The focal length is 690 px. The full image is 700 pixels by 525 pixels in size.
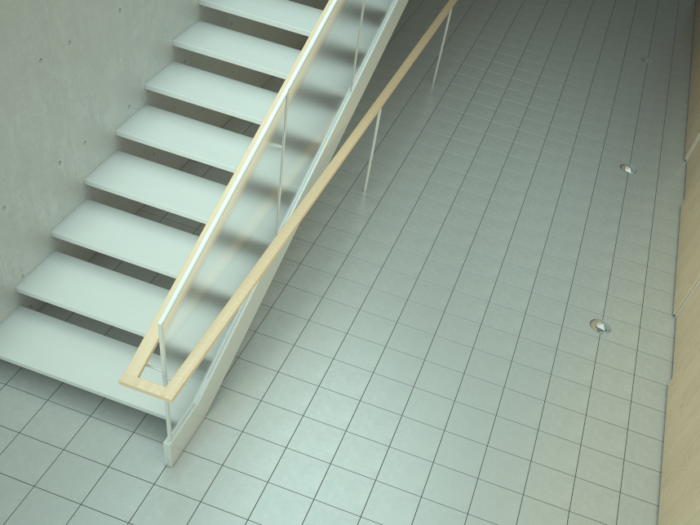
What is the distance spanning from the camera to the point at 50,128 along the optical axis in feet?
16.6

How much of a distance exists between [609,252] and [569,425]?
8.06 feet

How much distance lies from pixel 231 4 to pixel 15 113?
2604 mm

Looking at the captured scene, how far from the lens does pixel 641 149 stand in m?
8.91

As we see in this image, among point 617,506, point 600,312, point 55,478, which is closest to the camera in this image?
point 55,478

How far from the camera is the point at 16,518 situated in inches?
150

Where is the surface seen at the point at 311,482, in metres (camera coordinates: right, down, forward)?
(-0.25, 1.38, 4.34)

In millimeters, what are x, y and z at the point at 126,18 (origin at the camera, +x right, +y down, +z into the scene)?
(-1608, -1659, 5715)

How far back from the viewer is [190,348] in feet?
13.6

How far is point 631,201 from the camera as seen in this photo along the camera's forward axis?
26.0 ft

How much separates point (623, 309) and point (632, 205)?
1.83m

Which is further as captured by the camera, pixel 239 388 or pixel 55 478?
pixel 239 388

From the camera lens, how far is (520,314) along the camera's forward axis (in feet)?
20.1

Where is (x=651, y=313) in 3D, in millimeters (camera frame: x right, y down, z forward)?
(2664, 452, 6411)

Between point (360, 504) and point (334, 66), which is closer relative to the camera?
point (360, 504)

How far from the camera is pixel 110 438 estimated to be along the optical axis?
4388 mm

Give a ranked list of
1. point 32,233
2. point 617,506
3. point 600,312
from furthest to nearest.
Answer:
point 600,312
point 32,233
point 617,506

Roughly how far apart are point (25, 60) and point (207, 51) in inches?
75.6

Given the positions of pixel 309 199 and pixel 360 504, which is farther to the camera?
pixel 309 199

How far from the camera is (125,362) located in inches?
186

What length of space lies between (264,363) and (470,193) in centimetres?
330

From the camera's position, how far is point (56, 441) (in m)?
4.31

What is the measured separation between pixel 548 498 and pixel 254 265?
2.50 metres
